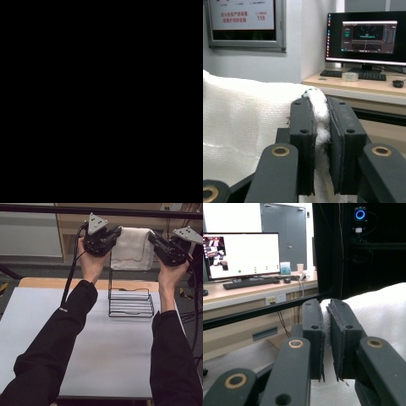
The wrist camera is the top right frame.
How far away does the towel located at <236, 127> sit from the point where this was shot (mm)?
145 mm
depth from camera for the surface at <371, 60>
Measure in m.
1.593 m
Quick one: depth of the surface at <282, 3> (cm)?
129.3 cm
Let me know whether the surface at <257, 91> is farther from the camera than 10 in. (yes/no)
no
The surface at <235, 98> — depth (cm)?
14.4 cm
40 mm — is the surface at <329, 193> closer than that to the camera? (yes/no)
no
